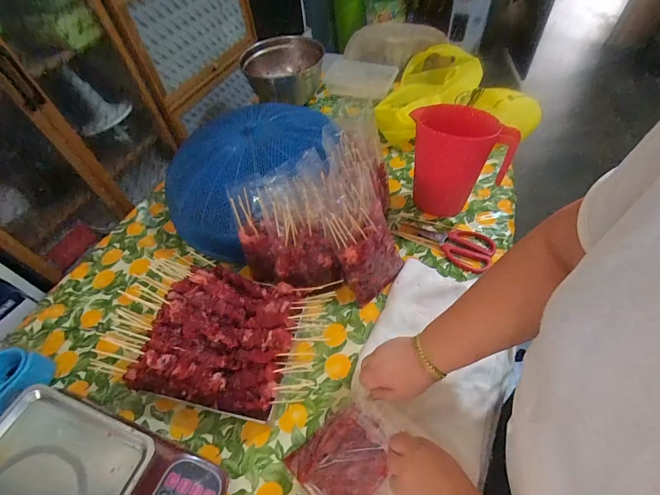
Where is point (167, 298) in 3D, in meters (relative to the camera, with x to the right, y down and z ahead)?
(-0.288, 0.090, 0.578)

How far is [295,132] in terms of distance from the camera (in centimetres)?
73.8

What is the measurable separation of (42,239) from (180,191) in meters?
0.434

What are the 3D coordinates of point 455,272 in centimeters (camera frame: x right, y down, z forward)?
(26.4, 5.3, 68.5)

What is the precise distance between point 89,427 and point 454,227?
74.9 centimetres

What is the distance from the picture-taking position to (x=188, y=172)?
74.8 centimetres

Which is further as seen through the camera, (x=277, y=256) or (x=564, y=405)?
(x=277, y=256)

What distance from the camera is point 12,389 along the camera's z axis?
551mm

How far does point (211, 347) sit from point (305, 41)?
949mm

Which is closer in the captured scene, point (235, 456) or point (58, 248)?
point (235, 456)

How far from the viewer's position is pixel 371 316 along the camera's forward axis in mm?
638

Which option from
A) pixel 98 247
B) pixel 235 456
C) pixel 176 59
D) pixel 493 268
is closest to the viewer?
pixel 493 268

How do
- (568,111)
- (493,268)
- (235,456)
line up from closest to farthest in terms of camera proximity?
(493,268)
(235,456)
(568,111)

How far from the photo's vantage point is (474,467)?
47.1 centimetres

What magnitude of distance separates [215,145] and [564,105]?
7.966 feet

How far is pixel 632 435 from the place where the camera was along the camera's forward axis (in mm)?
161

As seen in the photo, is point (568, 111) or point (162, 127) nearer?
point (162, 127)

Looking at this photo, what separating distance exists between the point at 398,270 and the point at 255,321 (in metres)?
0.308

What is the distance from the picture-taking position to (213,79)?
3.994ft

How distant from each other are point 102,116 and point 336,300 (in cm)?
88.2

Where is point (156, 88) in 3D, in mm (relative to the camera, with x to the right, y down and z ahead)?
(-548, -501, 1027)

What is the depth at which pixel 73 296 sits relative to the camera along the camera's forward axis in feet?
2.313

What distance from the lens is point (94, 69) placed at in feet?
2.803
